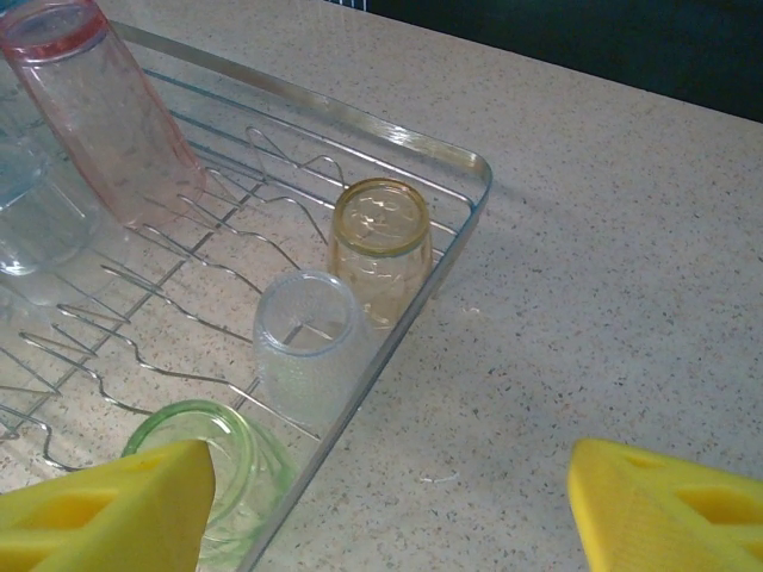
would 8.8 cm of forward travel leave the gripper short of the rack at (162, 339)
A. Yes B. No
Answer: A. Yes
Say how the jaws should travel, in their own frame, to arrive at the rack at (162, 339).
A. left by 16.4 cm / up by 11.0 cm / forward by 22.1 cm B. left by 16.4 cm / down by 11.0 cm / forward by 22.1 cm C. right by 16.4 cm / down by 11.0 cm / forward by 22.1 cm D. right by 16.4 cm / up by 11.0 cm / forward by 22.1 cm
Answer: B. left by 16.4 cm / down by 11.0 cm / forward by 22.1 cm
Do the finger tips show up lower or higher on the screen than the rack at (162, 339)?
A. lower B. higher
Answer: A. lower
